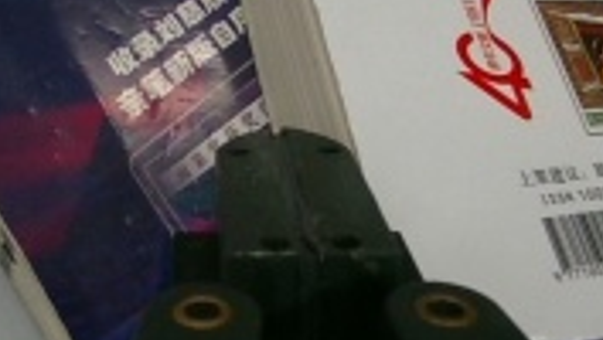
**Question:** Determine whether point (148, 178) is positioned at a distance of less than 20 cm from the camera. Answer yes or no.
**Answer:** yes

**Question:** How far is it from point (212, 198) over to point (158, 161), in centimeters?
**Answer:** 1.0 cm

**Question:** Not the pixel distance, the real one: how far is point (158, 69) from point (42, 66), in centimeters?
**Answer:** 1.8 cm

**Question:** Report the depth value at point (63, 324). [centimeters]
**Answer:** 9.7 cm

